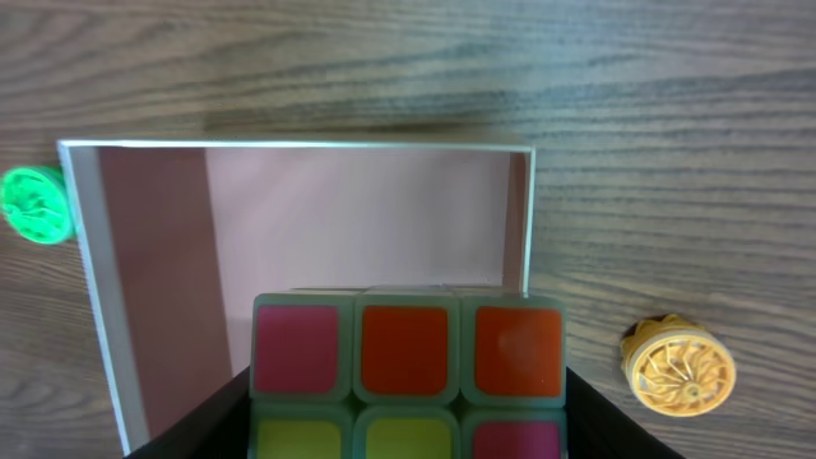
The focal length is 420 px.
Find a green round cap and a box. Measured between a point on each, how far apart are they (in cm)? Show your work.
Green round cap: at (35, 204), depth ≈ 26.4 cm
Box: at (222, 221), depth ≈ 27.0 cm
Gap across the image ≈ 12.0 cm
Depth gap = 27.0 - 26.4 = 0.6 cm
Total distance = √(gap across the image² + depth gap²) = √(12.0² + 0.6²) = 12.0 cm
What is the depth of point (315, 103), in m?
0.240
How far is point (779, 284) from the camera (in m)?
0.219
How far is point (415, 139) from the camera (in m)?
0.235
